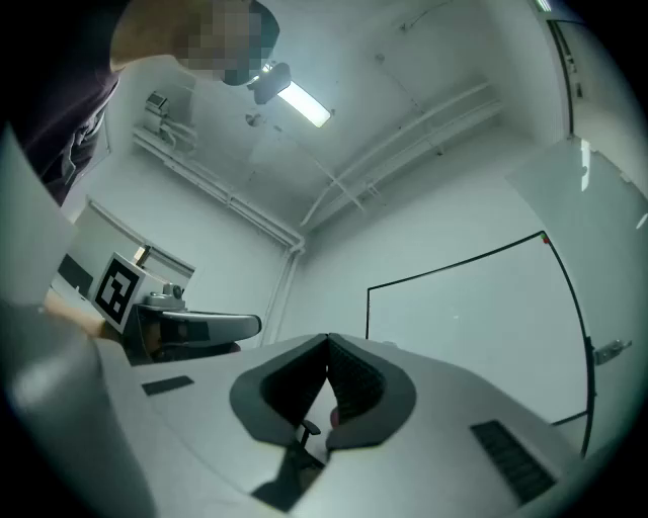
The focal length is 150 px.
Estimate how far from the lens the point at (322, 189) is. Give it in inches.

I'd say 100.5 in.

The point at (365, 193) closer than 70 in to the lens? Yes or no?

No

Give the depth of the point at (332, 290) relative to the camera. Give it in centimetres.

Close to 200.2 cm.

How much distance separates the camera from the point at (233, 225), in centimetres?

Roughly 221.3 cm from the viewpoint.

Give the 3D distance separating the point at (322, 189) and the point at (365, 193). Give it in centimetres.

roughly 74.2 cm

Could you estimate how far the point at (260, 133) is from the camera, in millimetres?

Estimated at 1794 mm.

